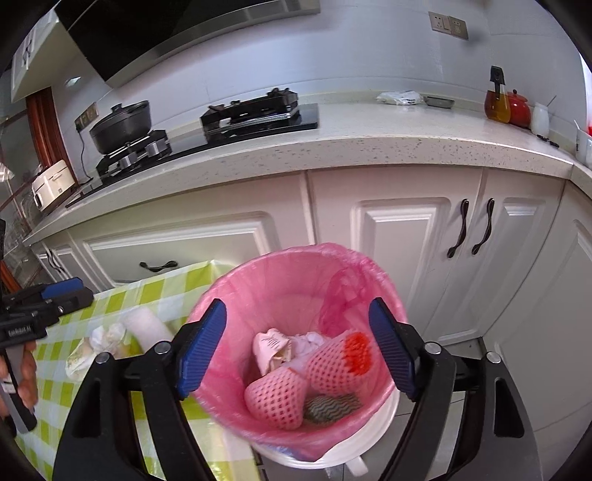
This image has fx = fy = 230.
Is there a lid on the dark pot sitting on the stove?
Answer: Yes, the dark pot on the stove has a lid on it.
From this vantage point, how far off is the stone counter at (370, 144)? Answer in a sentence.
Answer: The depth of the stone counter at (370, 144) is 9.6 inches.
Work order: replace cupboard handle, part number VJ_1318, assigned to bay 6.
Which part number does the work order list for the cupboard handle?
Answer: The work order lists part number VJ_1318.
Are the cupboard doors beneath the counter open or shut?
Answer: The cupboard doors beneath the counter are shut.
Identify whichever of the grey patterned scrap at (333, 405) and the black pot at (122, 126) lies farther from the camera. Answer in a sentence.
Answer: As for the grey patterned scrap at (333, 405) and the black pot at (122, 126), the farther away is the black pot.
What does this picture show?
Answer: A gripper with blue pads reaches toward a pink-lined bin holding pink netting and scraps, in a kitchen with white cupboards, a pale counter and a stove.
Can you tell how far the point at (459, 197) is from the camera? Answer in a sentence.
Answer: Seen from the camera, the point at (459, 197) lies at a depth of 11.8 inches.
